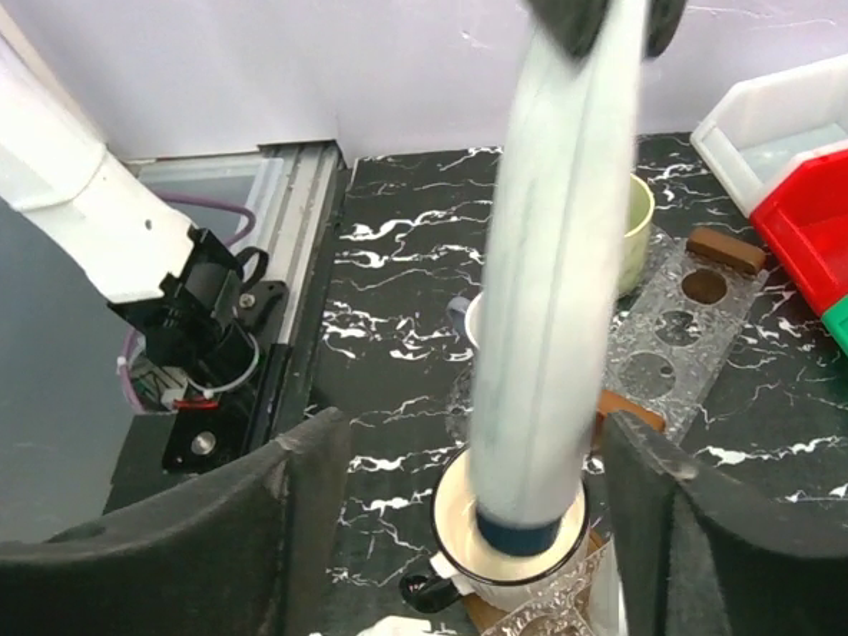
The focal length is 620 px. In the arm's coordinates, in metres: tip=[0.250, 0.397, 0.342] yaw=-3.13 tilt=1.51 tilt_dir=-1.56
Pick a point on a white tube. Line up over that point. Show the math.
White tube: at (556, 232)
Going straight down, the gripper lands at: (472, 423)
Gap right in the picture ≈ 0.021 m
Gap up in the picture ≈ 0.007 m
Picture right, in the arm's axes = (cos(yaw), sin(yaw)) = (cos(-3.13), sin(-3.13)) = (-1.000, -0.012)
Picture up, in the arm's axes = (-sin(yaw), cos(yaw)) = (0.012, -1.000)
Move = gap right × picture right + gap up × picture up = 0.021 × (-1.000, -0.012) + 0.007 × (0.012, -1.000) = (-0.021, -0.007) m
Target = tip + move = (0.250, 0.397) + (-0.021, -0.007) = (0.229, 0.390) m
Distance to move = √((-0.021)² + (-0.007)²) = 0.022 m
Lined up to begin with (within 0.02 m)? 0.022 ≥ 0.02, so no
